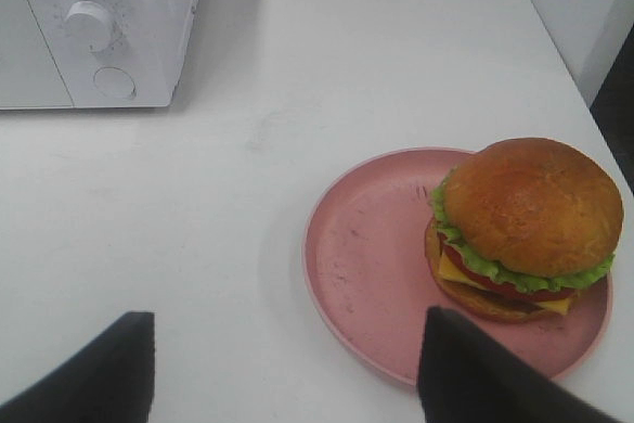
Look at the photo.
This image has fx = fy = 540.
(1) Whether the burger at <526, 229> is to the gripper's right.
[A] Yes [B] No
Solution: A
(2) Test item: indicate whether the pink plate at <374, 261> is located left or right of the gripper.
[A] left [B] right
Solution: B
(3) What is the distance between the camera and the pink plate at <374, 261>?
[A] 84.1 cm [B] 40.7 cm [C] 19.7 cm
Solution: B
